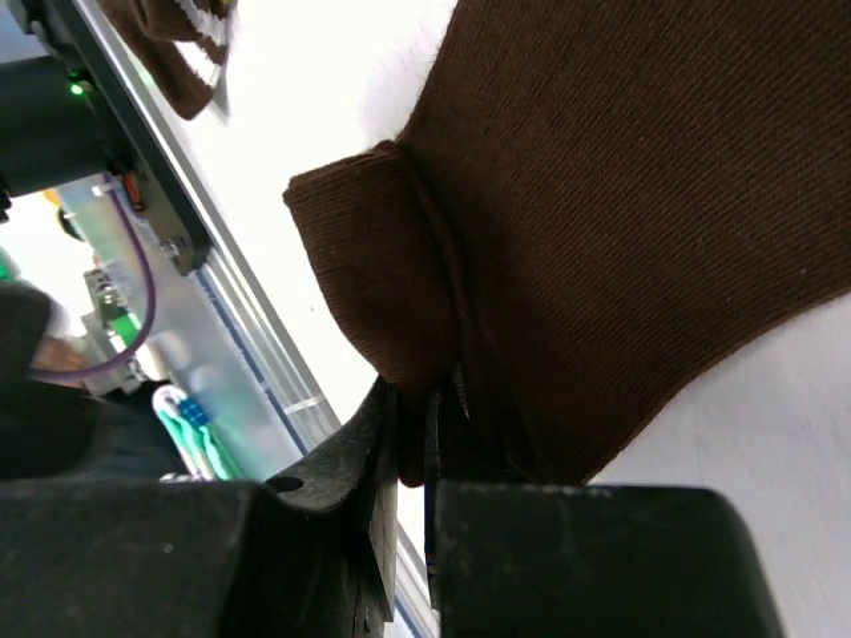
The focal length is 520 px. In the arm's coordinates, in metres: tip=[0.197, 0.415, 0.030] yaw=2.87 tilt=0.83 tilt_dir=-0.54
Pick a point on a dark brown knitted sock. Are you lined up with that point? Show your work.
Dark brown knitted sock: at (618, 176)
Where the gripper would land if it went straight down: (436, 368)
Offset right in the picture ≈ 0.041 m
Offset up in the picture ≈ 0.072 m
Picture right, in the arm's axes = (cos(yaw), sin(yaw)) = (cos(2.87), sin(2.87)) = (-0.963, 0.268)
Picture up, in the arm's axes = (-sin(yaw), cos(yaw)) = (-0.268, -0.963)
Move = offset right × picture right + offset up × picture up = 0.041 × (-0.963, 0.268) + 0.072 × (-0.268, -0.963) = (-0.059, -0.058) m
Goal = tip + move = (0.197, 0.415) + (-0.059, -0.058) = (0.138, 0.357) m
Distance to move = √((-0.059)² + (-0.058)²) = 0.083 m
Lined up (within 0.02 m)? 0.083 ≥ 0.02, so no
